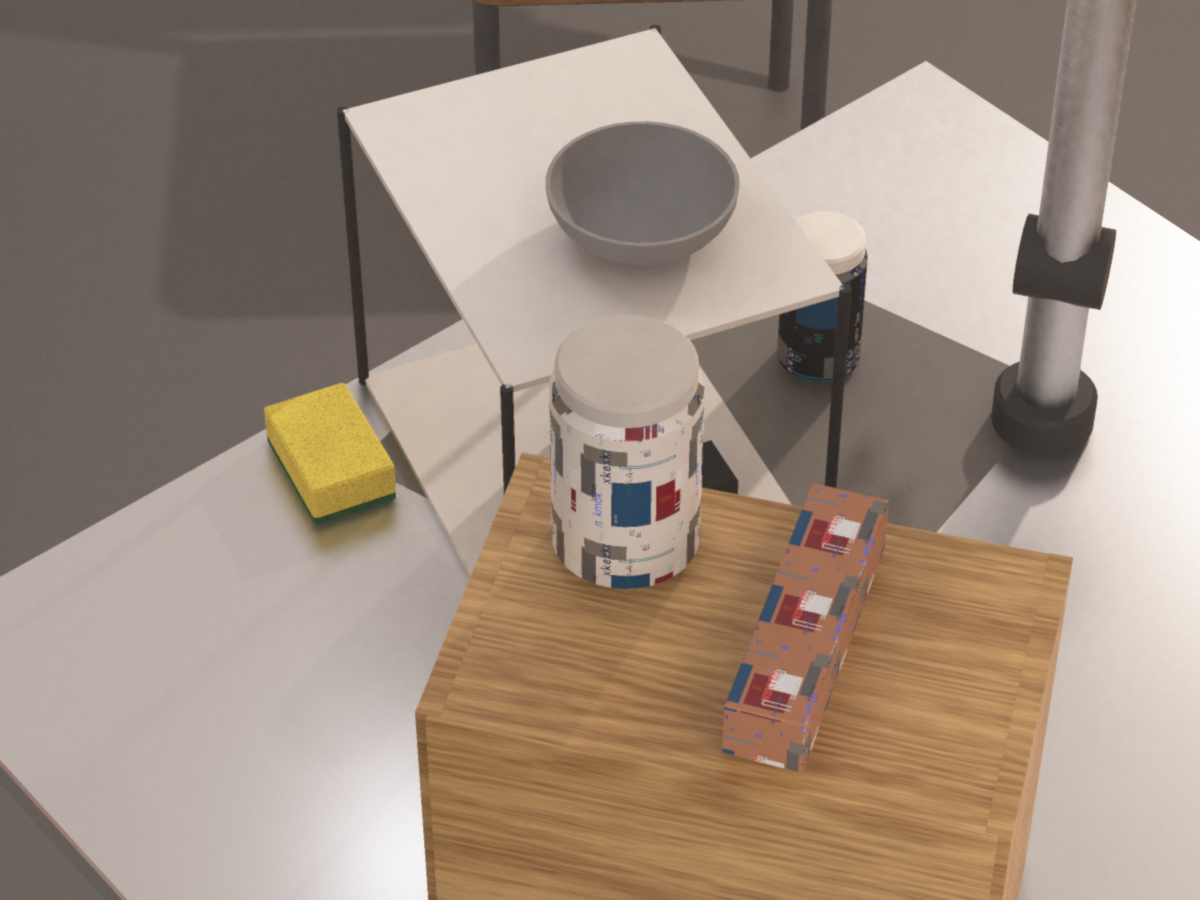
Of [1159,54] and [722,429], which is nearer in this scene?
[722,429]

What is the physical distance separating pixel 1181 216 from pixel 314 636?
1998mm

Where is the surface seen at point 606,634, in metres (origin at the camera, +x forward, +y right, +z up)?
(1.708, 0.004, -0.104)

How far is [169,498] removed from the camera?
2.187 meters

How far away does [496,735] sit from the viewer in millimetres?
1656

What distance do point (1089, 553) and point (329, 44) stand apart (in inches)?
84.15

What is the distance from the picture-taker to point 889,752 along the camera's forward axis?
5.402ft

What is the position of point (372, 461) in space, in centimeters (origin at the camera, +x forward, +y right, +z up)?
(216.4, -16.2, -0.8)

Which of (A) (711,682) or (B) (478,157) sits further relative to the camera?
(B) (478,157)

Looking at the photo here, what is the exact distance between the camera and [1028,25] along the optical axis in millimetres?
4092

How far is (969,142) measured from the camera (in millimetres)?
2473

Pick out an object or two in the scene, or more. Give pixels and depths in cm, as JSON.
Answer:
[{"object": "bowl", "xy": [642, 191], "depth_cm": 202.1}, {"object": "box", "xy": [805, 628], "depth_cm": 165.7}]

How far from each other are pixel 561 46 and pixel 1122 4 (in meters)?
2.160

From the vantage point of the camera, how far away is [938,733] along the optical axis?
5.433 feet

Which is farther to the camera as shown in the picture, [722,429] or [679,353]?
[722,429]

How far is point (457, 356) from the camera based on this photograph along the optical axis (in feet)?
7.493

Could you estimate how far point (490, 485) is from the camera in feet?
7.175

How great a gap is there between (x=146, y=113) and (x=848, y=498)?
2.397 m
